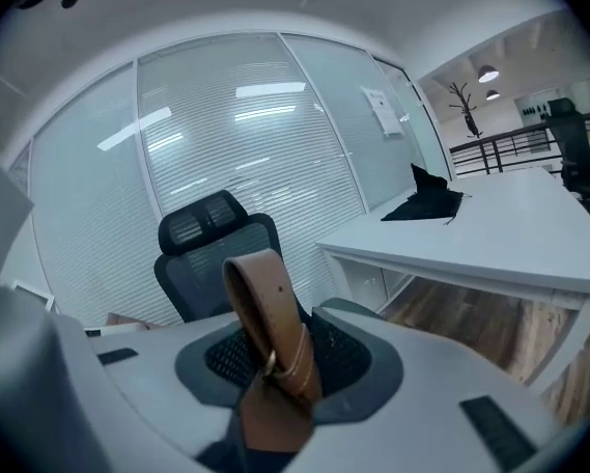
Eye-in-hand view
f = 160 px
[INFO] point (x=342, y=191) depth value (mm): 894
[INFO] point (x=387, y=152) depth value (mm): 1036
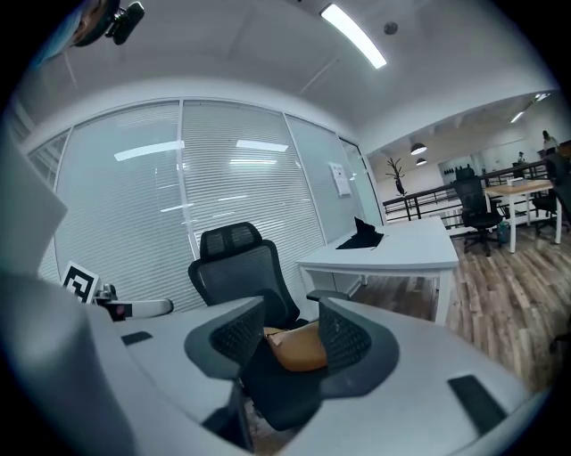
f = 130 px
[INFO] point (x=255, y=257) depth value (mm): 801
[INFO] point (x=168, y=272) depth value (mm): 608
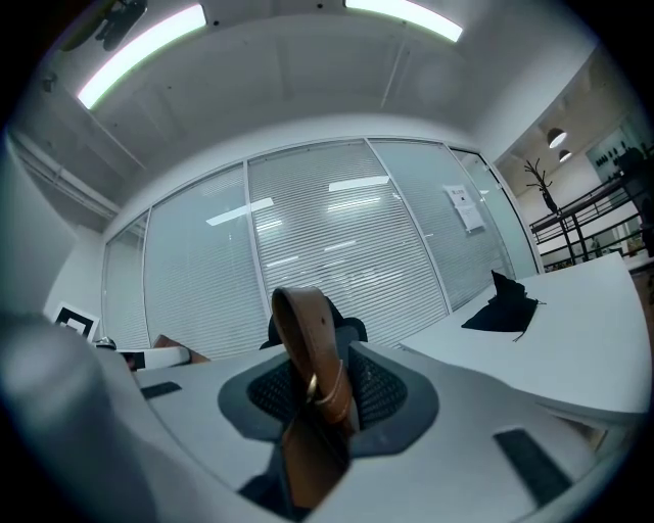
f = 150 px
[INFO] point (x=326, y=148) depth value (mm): 1149
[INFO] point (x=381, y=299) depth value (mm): 855
